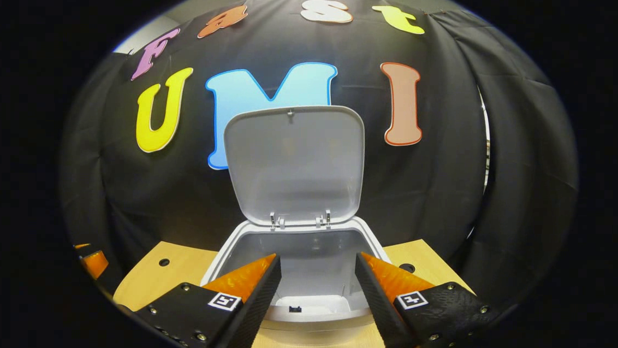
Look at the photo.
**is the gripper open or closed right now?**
The gripper is open.

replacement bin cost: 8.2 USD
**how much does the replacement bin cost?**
The replacement bin costs 8.2 USD.

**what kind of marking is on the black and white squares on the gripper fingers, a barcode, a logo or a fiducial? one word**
Fiducial

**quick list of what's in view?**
Gripper fingers, open bin, wooden table, black curtain, colorful letters

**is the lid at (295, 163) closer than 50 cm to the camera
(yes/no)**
yes

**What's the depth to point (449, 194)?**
45.1 cm

